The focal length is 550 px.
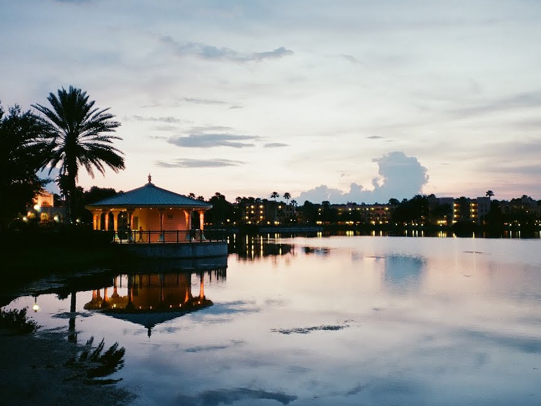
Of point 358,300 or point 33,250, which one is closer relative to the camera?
point 358,300

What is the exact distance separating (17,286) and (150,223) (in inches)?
928

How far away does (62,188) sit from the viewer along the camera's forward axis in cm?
4564

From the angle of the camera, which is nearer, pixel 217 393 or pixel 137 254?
pixel 217 393

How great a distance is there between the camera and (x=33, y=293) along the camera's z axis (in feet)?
71.1

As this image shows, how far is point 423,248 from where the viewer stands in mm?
69263

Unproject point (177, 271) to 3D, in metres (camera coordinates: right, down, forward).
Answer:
(-5.59, 4.11, 32.87)

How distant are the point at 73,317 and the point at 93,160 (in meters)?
30.3

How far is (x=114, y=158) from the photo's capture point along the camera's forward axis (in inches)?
1778

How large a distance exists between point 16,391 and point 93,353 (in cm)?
322

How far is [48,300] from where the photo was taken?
20.0 metres

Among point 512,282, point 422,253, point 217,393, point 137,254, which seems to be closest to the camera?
point 217,393

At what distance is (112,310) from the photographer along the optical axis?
18514 mm

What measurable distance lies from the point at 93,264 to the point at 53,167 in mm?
13941

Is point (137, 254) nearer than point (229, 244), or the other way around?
point (137, 254)

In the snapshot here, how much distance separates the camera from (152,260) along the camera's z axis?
131 feet

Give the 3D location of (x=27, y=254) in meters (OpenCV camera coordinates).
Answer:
(-13.84, 2.91, 30.90)

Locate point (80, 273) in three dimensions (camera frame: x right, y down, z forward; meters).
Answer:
(-10.28, 3.83, 29.41)

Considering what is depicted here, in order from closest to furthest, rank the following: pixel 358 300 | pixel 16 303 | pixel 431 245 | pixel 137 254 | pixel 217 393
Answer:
1. pixel 217 393
2. pixel 16 303
3. pixel 358 300
4. pixel 137 254
5. pixel 431 245

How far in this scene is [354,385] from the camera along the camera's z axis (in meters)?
10.7

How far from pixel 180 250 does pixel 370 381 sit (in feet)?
105

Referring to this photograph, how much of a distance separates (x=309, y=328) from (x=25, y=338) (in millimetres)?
7807

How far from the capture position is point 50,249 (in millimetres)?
34275
